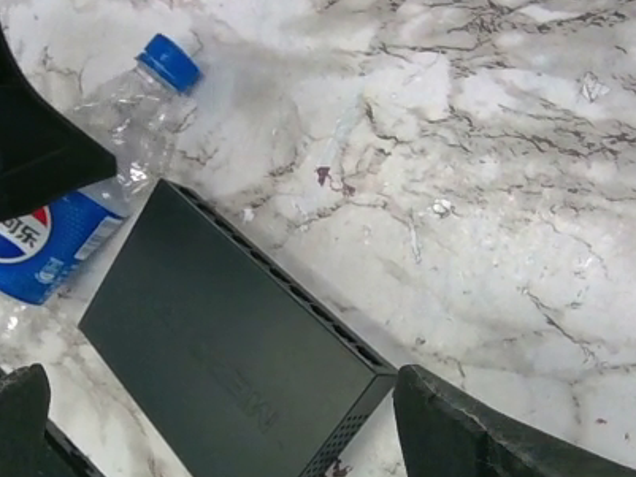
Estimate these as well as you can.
Query: For moving the blue cap located at 165,57 to the bottle, state the direction in the image: up or down.
Options: down | up
Result: down
Query: Which way, left or right, should the blue cap located at 165,57 be dragged across the image to reach the bottle?
Options: right | left
Result: left
Query: Would the gripper's fingertips be past the bottle after a 70 mm push forward?
Options: Yes | No
Result: No
